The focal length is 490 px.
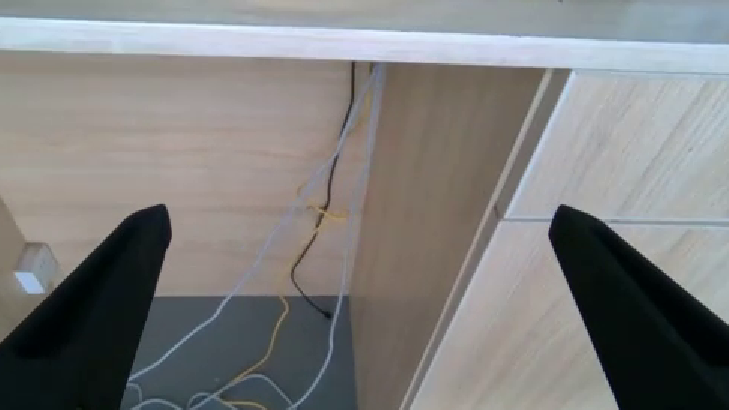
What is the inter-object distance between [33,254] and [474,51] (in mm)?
1065

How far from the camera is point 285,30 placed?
29.2 cm

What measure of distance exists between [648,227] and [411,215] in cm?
26.5

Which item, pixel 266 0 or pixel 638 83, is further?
pixel 638 83

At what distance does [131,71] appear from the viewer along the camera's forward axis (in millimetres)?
786

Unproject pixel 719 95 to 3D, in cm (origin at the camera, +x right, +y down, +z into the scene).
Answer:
(23.6, -7.2, 35.4)

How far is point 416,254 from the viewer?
0.62m

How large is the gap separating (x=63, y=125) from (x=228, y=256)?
0.43 metres

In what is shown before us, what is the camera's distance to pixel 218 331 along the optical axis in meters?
1.13

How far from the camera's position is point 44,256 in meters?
1.02

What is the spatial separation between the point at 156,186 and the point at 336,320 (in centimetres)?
52.4

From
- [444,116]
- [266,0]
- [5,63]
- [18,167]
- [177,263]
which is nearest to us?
[266,0]

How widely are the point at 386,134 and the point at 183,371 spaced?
2.317 feet

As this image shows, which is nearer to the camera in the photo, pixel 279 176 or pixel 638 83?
pixel 638 83

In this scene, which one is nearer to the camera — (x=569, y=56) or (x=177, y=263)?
(x=569, y=56)

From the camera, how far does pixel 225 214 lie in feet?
3.34

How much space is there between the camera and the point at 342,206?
1.02 metres

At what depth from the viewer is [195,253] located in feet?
3.59

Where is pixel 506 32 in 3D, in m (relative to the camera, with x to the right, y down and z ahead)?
(0.083, -0.102, 0.308)

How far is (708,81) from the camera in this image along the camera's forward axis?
0.34m

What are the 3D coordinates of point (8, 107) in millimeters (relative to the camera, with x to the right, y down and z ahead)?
(-609, -167, 804)

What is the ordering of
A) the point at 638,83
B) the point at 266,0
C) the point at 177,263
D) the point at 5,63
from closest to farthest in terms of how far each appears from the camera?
the point at 266,0, the point at 638,83, the point at 5,63, the point at 177,263

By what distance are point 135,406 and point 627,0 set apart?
1101mm
